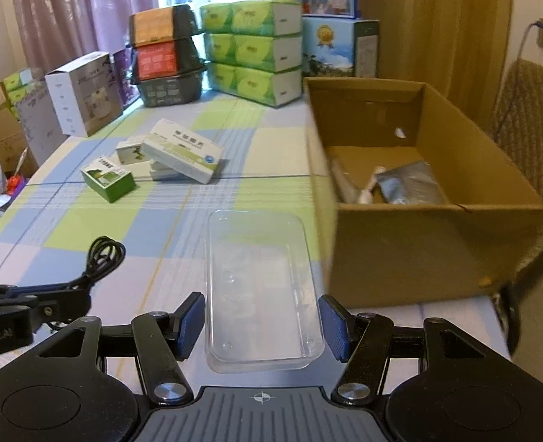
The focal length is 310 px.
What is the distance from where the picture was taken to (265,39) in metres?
0.587

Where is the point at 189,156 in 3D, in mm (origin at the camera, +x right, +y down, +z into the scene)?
(-126, -99, 469)

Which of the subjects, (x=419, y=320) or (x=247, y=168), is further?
(x=247, y=168)

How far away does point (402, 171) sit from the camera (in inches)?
15.59

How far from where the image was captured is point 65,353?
0.067m

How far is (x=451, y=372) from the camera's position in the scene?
5.8 centimetres

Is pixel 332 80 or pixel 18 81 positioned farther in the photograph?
pixel 18 81

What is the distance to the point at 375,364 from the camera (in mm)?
68

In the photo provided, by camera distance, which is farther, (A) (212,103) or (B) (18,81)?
(B) (18,81)

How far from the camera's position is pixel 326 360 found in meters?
0.259

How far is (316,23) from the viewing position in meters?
0.606

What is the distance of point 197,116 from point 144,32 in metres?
0.261

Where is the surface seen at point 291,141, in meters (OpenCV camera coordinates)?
(0.038, -0.146, 0.569)

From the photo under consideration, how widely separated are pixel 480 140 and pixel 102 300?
49.5 cm

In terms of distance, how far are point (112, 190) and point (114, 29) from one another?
1483 millimetres

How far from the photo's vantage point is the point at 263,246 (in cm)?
16.3

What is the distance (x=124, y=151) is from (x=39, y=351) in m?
0.543
